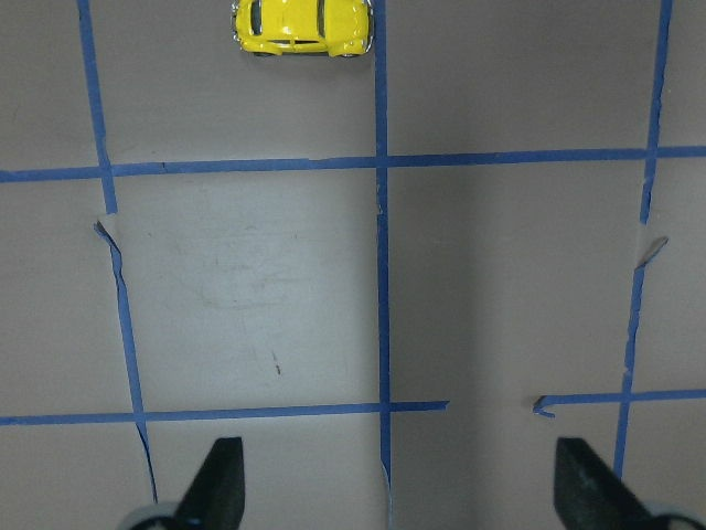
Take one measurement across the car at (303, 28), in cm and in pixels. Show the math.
Real size ≈ 11.1 cm
Edge pixels: (233, 28), (372, 28)
Size in pixels = 372 - 233 = 139 px
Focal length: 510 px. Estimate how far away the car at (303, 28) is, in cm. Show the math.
Depth = focal length * real size / size in pixels = 510 * 11.1 / 139 = 40.7 cm
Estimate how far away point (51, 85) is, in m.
0.431
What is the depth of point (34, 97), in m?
0.433
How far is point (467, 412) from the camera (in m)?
0.514
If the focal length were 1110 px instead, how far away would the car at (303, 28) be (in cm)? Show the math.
Depth = focal length * real size / size in pixels = 1110 * 11.1 / 139 = 88.6 cm
